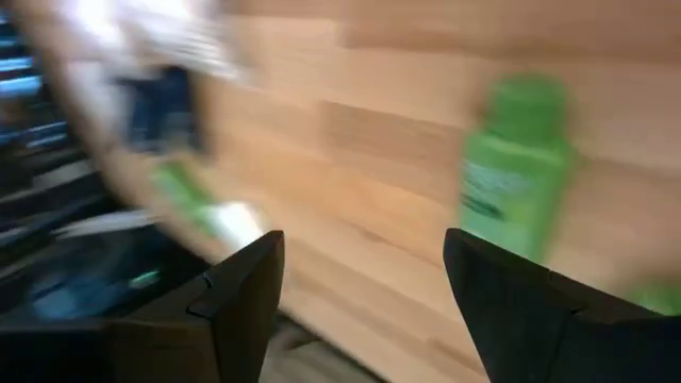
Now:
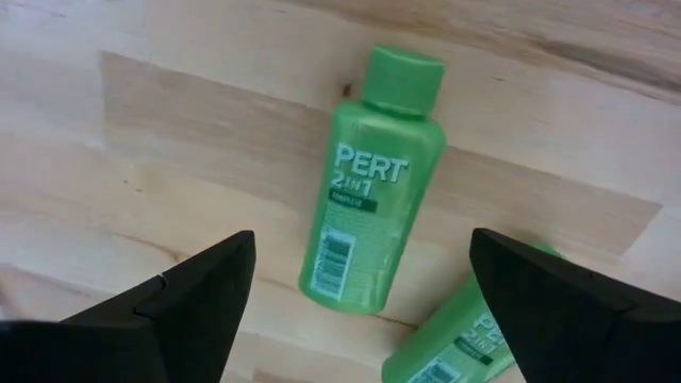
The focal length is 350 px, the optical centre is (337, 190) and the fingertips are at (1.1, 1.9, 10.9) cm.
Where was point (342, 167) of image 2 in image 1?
[472, 181]
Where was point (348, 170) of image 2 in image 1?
[478, 184]
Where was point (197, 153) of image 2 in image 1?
[380, 164]
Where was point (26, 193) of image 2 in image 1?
[285, 188]
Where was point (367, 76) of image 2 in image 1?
[495, 107]
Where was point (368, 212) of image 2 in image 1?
[495, 217]
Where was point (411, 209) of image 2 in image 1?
[539, 217]
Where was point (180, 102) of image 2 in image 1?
[367, 130]
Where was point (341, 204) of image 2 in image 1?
[473, 209]
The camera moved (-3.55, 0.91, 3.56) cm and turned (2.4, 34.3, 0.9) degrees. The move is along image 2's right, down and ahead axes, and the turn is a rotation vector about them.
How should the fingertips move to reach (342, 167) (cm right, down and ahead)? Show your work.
Same point in image 1: (472, 181)
Lens distortion: small
With the camera's turn undone = (472, 181) rotated by (-2.4, -34.3, -0.9) degrees = (255, 196)
Disparity in x = 255 − 342 = -87 px
Pixels from centre = 255 − 337 = -82 px
Depth = (focal length × move right − pixels from centre × move ahead) / disparity = (350 × (-3.55) − (-82) × 3.56) / (-87) = (-1242.5 − (-291.92)) / (-87) = -950.58 / (-87) = 10.9 cm
Right of the camera = (x − centre x) × depth / focal length = (342 − 337) × 10.9 / 350 = 0.2 cm
Down from the camera = (y − centre y) × depth / focal length = (167 − 190) × 10.9 / 350 = -0.7 cm
From the fingertips = (right, down, depth) − fingertips = (0.2, -0.7, 10.9) − (1.1, 1.9, 10.9) = (-0.9, -2.6, 0.0) cm
Between the fingers? no
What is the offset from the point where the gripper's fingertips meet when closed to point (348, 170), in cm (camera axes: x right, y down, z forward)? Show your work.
Same point in image 1: (478, 184)
Lens distortion: small
With the camera's turn undone = (478, 184) rotated by (-2.4, -34.3, -0.9) degrees = (260, 199)
Disparity in x = 260 − 348 = -88 px
Pixels from centre = 260 − 337 = -77 px
Depth = (focal length × move right − pixels from centre × move ahead) / disparity = (350 × (-3.55) − (-77) × 3.56) / (-88) = (-1242.5 − (-274.12)) / (-88) = -968.38 / (-88) = 11.0 cm
Right of the camera = (x − centre x) × depth / focal length = (348 − 337) × 11.0 / 350 = 0.3 cm
Down from the camera = (y − centre y) × depth / focal length = (170 − 190) × 11.0 / 350 = -0.6 cm
From the fingertips = (right, down, depth) − fingertips = (0.3, -0.6, 11.0) − (1.1, 1.9, 10.9) = (-0.8, -2.5, 0.1) cm
Between the fingers? no
